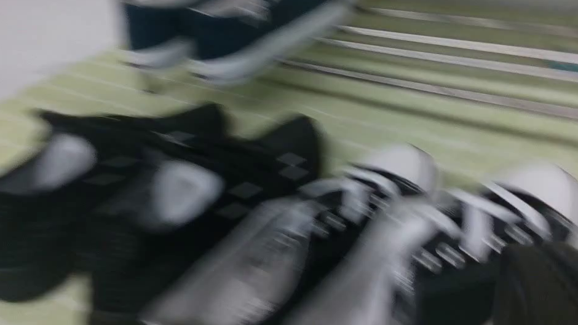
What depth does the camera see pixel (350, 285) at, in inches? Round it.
Estimated at 14 in.

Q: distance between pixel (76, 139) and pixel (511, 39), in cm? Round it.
I get 54 cm.

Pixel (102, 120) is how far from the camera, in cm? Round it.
Roughly 49 cm.

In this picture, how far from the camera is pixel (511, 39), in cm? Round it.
Looks like 71 cm.

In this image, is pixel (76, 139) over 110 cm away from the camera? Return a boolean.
false

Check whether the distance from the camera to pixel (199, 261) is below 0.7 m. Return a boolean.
true

